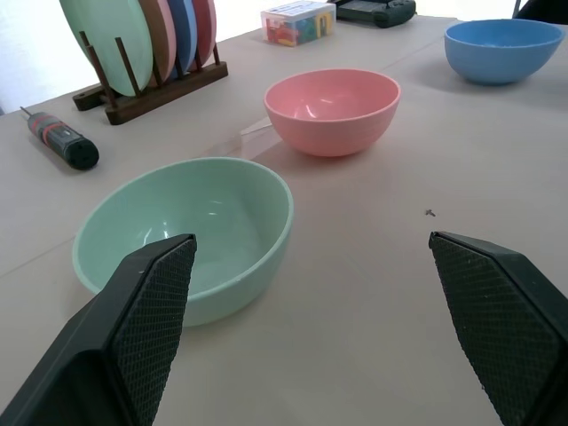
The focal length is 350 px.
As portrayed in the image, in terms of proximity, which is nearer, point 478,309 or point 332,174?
point 478,309

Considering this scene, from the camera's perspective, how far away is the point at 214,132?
41.8cm

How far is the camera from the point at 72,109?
541 millimetres

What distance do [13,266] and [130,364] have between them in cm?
28.7

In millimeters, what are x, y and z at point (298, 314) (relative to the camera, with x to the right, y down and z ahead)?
(9, 60, 211)

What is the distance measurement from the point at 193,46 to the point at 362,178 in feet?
1.12

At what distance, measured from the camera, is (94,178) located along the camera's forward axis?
374 mm

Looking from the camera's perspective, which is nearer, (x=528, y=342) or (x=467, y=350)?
(x=528, y=342)

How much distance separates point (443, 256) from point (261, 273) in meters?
0.11

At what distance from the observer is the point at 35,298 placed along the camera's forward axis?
0.25 metres

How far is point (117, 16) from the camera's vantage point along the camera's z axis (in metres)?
0.43

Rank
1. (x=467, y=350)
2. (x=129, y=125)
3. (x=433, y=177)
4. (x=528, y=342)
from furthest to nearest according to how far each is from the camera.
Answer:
(x=129, y=125) → (x=433, y=177) → (x=467, y=350) → (x=528, y=342)

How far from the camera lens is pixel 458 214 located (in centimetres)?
26.4

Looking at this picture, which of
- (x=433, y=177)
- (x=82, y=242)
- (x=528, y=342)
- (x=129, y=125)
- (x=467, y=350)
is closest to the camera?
(x=528, y=342)

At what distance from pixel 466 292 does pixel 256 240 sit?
183mm

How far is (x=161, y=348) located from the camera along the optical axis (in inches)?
2.97

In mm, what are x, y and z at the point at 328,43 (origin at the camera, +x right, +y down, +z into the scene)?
(87, -328, 659)

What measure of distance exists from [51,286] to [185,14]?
0.38 m

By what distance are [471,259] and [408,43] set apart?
63.3 cm

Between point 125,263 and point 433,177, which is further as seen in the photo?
point 433,177

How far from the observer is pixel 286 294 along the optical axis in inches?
8.80

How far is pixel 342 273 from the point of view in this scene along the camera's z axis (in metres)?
0.23

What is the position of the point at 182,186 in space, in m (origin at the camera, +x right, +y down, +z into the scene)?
(-0.078, -0.022, 0.272)
